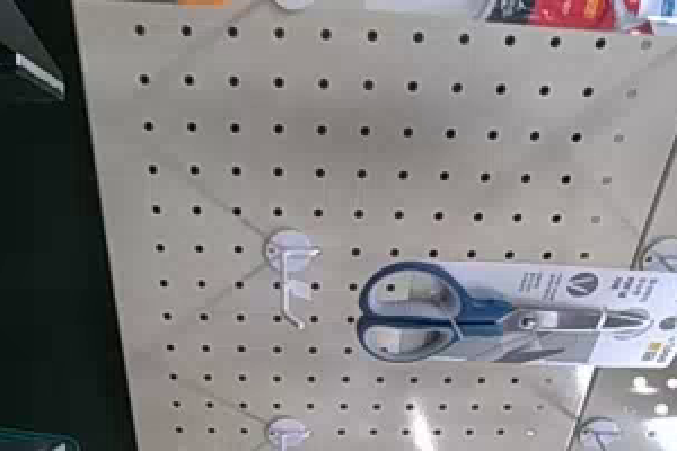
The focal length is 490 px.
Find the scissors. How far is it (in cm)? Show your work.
Pixel: (434, 321)
Edge pixels: (362, 312), (632, 312)
Apparent size = 632 - 362 = 270 px
Actual size: about 16.1 cm
Depth = focal length * actual size / apparent size = 490 * 16.1 / 270 = 29.2 cm
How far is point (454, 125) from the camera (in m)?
0.325
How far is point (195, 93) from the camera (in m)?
0.317
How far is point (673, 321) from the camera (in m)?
0.290
